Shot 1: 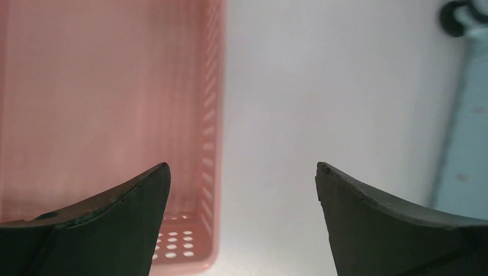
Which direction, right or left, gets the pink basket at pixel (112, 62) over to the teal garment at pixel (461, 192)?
Right
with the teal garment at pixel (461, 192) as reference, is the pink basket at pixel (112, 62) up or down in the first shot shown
Up
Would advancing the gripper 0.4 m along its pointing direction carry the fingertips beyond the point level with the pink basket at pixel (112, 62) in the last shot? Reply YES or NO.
YES
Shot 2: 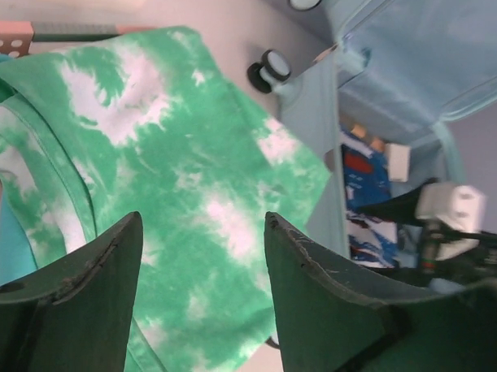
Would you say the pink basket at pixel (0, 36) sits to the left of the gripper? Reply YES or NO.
YES
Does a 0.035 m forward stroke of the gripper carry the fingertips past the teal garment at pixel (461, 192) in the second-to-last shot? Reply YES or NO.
NO
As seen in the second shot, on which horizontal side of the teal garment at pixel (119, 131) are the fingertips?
Right
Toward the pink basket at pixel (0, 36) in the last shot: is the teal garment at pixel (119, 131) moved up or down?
Up
